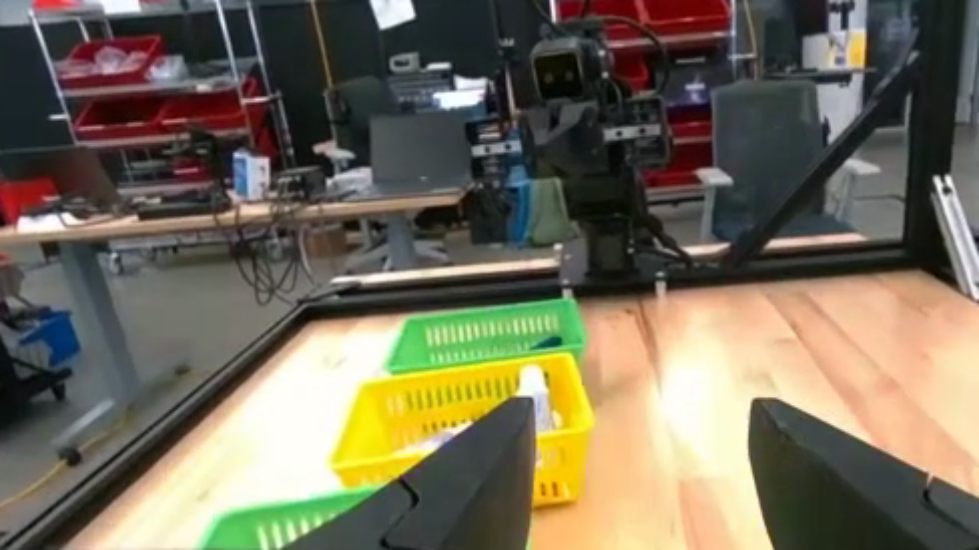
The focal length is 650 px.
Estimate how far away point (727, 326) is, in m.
0.64
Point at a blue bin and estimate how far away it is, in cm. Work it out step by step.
Location: (53, 332)
Endpoints: (38, 322), (75, 355)
Size in pixels = sqrt((75 - 38)^2 + (355 - 322)^2) = 50 px
Real size ≈ 20.7 cm
Depth = focal length * real size / size in pixels = 650 * 20.7 / 50 = 269.1 cm
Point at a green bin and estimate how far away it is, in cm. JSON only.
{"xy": [257, 526], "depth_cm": 32.3}
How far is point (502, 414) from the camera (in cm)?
9.9
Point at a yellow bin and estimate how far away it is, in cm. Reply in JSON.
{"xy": [414, 404], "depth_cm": 46.1}
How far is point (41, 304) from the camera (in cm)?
328.6
